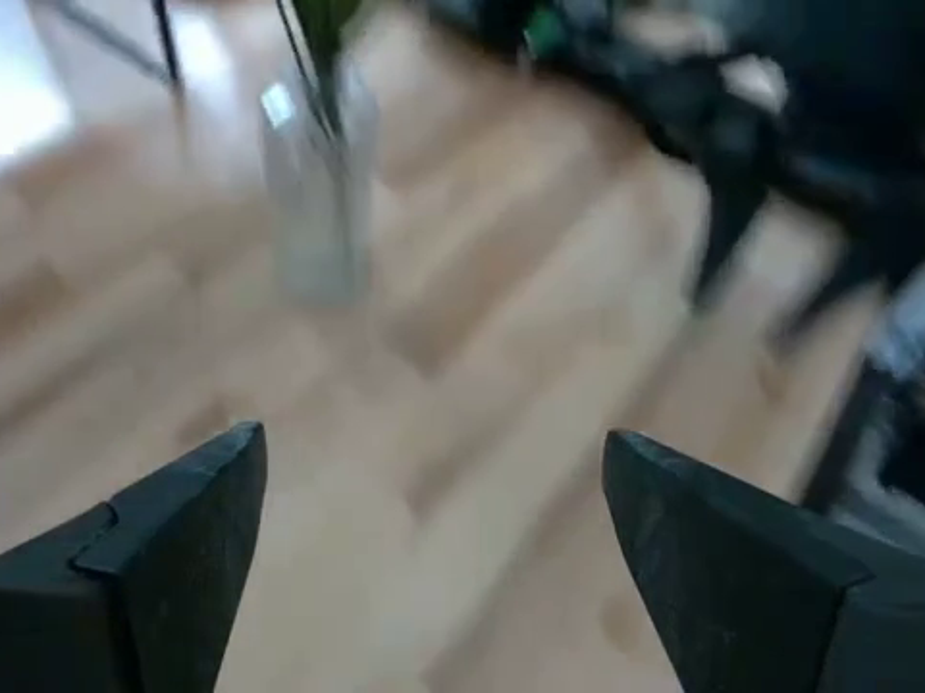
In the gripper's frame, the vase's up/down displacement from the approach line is 4.0 cm up.
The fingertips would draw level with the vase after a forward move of 19.7 cm.
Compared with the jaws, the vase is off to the left.
